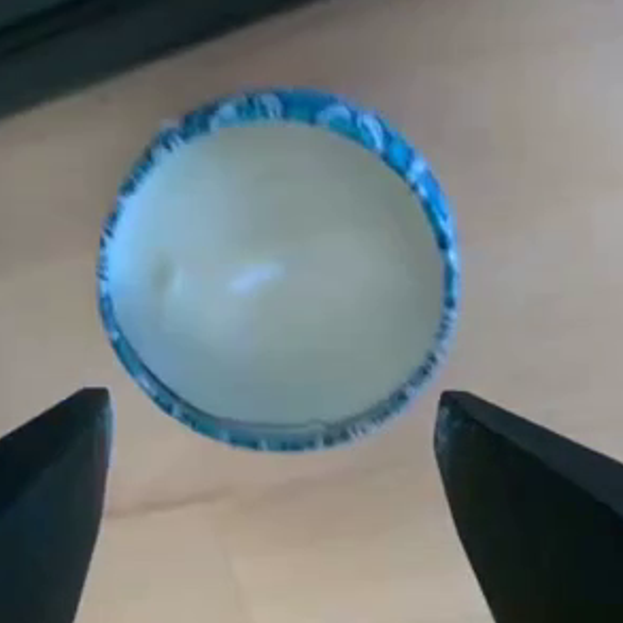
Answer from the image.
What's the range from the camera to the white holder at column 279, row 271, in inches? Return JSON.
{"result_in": 4.6}

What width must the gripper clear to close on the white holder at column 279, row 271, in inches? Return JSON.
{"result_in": 2.3}

